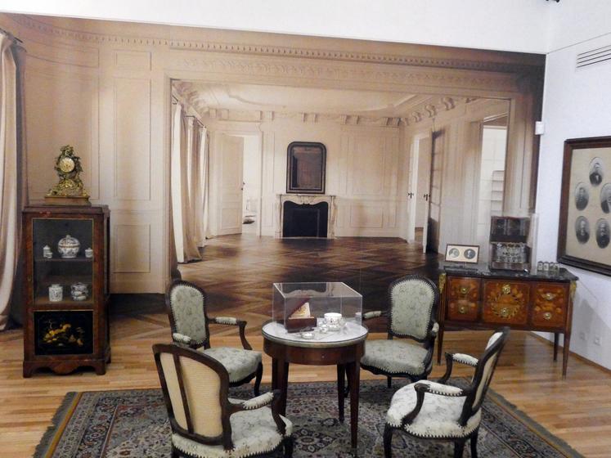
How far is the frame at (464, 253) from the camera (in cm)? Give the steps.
Edges: (445, 253), (478, 254)
Real span ≈ 31.2 cm
Apparent span = √((478 - 445)² + (254 - 253)²) = 33 px
Focal length ≈ 570 px
Depth = focal length · real span / apparent span = 570 · 31.2 / 33 = 538.9 cm
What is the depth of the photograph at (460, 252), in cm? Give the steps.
Edges: (445, 252), (478, 254)
Real span ≈ 31.3 cm
Apparent span = √((478 - 445)² + (254 - 252)²) = 33 px
Depth = focal length · real span / apparent span = 570 · 31.3 / 33 = 540.6 cm
